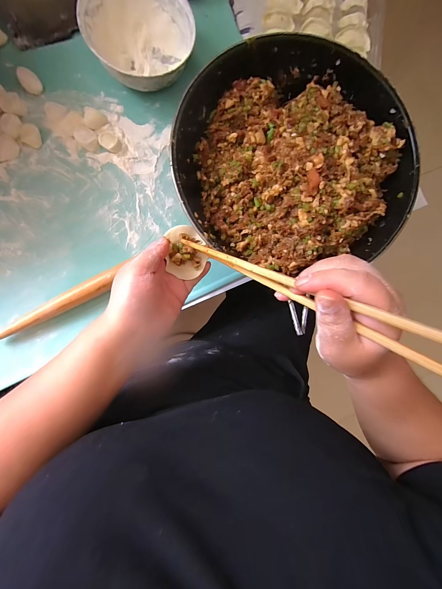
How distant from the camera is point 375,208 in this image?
33.3 cm

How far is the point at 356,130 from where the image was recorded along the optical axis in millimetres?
331

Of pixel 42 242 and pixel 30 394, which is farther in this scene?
pixel 42 242

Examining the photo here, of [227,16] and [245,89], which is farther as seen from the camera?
[227,16]

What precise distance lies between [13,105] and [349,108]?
0.46 m

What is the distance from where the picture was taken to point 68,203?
0.36 meters

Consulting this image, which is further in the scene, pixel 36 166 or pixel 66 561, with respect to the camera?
pixel 36 166

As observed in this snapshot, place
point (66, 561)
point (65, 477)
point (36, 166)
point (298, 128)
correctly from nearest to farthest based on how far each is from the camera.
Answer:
point (66, 561) → point (65, 477) → point (298, 128) → point (36, 166)

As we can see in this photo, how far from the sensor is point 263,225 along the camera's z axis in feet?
1.15

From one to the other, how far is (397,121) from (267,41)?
0.649 feet

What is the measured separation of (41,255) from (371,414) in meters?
0.46

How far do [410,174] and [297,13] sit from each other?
329mm

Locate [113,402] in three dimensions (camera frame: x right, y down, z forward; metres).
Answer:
(-0.119, 0.120, 0.280)

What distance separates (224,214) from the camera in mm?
353

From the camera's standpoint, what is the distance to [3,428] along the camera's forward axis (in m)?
0.21

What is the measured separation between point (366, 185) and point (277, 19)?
0.32 metres

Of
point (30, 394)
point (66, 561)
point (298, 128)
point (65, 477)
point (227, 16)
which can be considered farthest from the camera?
point (227, 16)

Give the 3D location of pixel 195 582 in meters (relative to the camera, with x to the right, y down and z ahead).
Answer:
(-0.013, 0.147, 0.129)

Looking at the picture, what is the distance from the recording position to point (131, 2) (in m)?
0.36

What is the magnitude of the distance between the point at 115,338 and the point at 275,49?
0.41 m

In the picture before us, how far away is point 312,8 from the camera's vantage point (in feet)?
1.32

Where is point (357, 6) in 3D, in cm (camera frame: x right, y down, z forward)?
(22.5, -47.7, 41.8)

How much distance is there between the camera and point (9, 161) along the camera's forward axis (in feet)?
1.16
